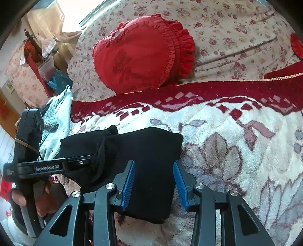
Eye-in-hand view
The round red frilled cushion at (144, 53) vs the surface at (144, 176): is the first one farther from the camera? yes
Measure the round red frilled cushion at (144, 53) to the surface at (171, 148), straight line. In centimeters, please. 30.7 cm
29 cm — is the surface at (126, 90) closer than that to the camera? no
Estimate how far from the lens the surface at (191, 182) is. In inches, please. 3.2 in
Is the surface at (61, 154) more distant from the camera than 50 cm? no
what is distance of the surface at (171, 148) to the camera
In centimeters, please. 16.2 cm
